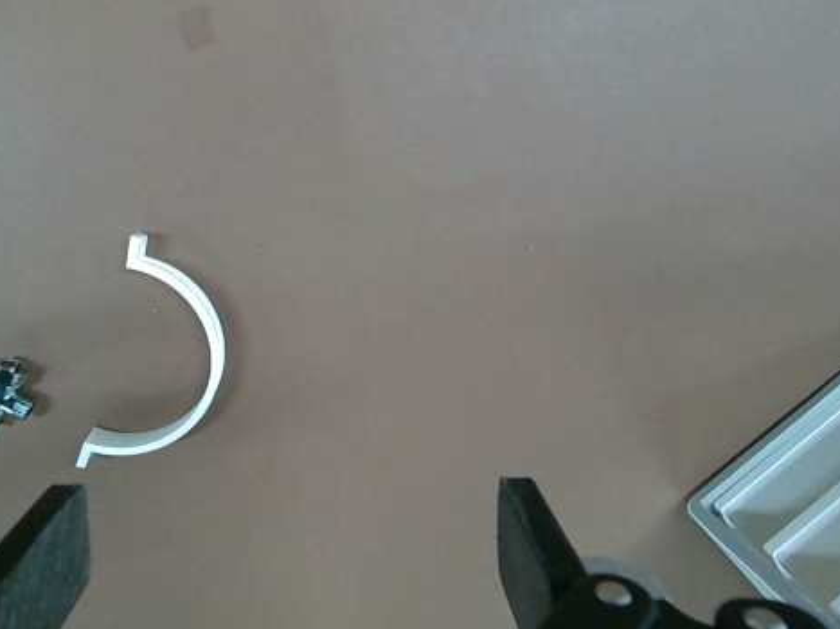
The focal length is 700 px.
the white strip @ (108, 442) distance along gripper axis: 15.0 inches
gripper lateral delta to the white strip @ (108, 442): 6.9 inches left
